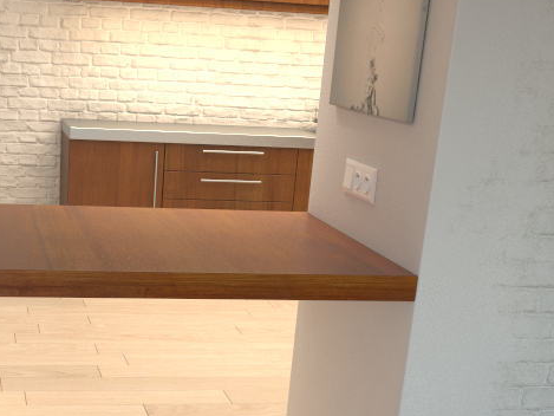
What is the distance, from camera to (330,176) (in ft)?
11.9

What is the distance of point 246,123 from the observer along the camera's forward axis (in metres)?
7.33

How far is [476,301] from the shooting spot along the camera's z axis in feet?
9.77

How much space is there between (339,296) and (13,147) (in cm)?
453

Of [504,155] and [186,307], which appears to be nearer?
[504,155]

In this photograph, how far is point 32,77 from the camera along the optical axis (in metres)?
6.87

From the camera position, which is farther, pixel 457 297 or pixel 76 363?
pixel 76 363

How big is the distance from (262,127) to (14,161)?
1712mm

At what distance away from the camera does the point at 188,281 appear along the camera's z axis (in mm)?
2727

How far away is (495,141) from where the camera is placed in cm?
290

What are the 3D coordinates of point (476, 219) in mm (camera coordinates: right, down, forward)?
(540, 39, 2929)

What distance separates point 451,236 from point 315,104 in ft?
15.1

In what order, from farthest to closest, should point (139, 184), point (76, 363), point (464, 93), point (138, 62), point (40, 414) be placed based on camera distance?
point (138, 62), point (139, 184), point (76, 363), point (40, 414), point (464, 93)

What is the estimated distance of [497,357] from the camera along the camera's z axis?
303cm

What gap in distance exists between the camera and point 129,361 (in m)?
4.87

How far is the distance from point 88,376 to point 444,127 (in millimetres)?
2362

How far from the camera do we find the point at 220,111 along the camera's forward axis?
7.26 meters

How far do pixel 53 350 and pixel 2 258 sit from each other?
90.9 inches

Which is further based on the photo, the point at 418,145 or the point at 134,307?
the point at 134,307

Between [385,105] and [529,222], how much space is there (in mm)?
537

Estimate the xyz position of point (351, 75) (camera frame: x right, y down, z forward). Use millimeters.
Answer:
(227, -407, 3427)

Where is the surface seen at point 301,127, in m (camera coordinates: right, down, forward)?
(0.16, -0.54, 7.44)

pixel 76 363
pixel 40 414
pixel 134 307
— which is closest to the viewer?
pixel 40 414
